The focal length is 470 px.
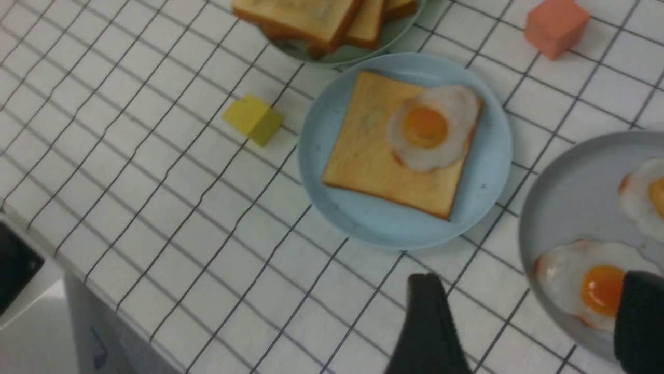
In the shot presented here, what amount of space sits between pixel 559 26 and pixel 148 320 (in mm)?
450

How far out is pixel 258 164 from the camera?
466 millimetres

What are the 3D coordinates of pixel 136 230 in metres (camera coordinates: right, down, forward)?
(-0.208, 0.036, 0.477)

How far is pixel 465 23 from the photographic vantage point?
457mm

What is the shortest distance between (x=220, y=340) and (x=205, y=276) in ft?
0.199

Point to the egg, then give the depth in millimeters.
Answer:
[430,129], 405 millimeters

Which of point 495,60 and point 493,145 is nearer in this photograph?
point 493,145

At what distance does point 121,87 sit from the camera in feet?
1.762

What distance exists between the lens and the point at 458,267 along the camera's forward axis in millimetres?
392

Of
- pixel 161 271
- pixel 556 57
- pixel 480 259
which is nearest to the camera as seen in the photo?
pixel 480 259

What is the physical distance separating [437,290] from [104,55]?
1.890 feet

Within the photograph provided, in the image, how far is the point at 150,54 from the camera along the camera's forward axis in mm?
542

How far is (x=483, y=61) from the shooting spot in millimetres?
442

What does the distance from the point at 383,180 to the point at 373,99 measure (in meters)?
0.075

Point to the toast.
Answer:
[373,167]

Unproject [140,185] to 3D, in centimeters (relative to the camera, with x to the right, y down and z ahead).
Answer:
(-21.0, -1.1, 49.1)

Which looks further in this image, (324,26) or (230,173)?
(230,173)

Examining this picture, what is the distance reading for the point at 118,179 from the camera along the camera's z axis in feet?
1.641

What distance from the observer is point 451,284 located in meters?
0.390
